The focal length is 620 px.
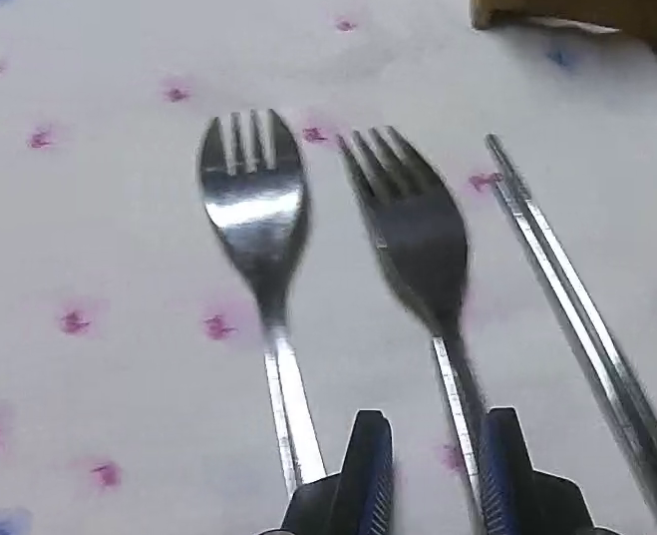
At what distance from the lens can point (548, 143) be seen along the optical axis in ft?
0.613

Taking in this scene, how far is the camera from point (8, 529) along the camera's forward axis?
131 millimetres

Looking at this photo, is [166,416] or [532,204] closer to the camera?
[166,416]

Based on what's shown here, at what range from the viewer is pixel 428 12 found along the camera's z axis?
0.694ft

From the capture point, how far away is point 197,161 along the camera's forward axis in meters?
0.178

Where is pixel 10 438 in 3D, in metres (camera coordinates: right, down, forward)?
(-0.085, 0.043, 0.142)

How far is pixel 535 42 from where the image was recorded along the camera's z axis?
20.7 cm

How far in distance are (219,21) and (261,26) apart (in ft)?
0.052

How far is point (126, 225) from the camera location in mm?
169

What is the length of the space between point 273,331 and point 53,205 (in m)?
0.079

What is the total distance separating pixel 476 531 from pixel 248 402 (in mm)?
63

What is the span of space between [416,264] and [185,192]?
69 millimetres

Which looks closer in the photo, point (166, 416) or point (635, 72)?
point (166, 416)

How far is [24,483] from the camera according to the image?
0.137 metres

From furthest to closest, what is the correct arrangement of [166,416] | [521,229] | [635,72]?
1. [635,72]
2. [521,229]
3. [166,416]

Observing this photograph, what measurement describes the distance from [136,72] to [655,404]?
7.55 inches

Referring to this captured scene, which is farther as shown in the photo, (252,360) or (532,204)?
(532,204)

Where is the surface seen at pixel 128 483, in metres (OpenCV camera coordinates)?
(-0.050, 0.051, 0.139)

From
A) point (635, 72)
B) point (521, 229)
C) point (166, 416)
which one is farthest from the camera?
point (635, 72)

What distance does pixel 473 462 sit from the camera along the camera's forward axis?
0.142 m

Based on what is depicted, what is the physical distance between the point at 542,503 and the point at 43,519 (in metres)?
0.118

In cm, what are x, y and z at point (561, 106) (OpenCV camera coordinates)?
(7.8, -5.5, 19.4)

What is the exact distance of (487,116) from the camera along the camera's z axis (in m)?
0.190
